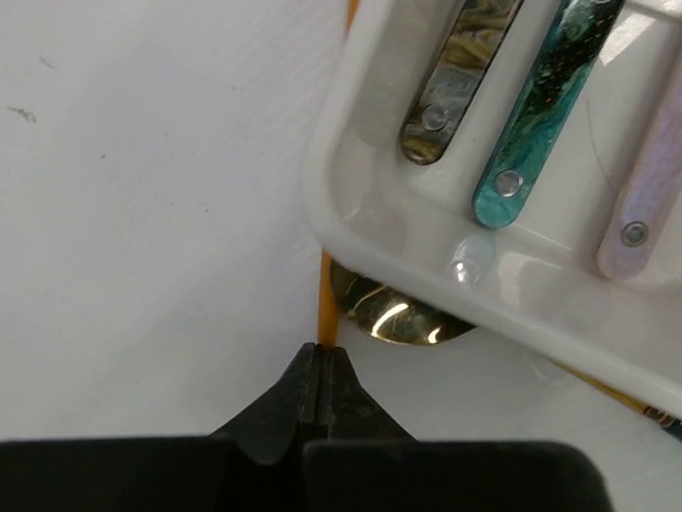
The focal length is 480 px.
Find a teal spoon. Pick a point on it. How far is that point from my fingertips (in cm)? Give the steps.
Where the fingertips would meet: pixel (326, 350), depth ≈ 14.9 cm
Teal spoon: pixel (582, 23), depth ≈ 10.5 cm
Ahead = object depth − fingertip depth = 10.5 − 14.9 = -4.4 cm
Right of the fingertips ≈ 5.9 cm
Down from the fingertips ≈ -7.8 cm
Straight-line distance = √(ahead² + right² + down²) = √((-4.4)² + 5.9² + (-7.8)²) = 10.7 cm
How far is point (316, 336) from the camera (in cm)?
15.3
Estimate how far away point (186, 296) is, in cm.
16.1
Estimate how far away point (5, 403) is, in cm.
19.5
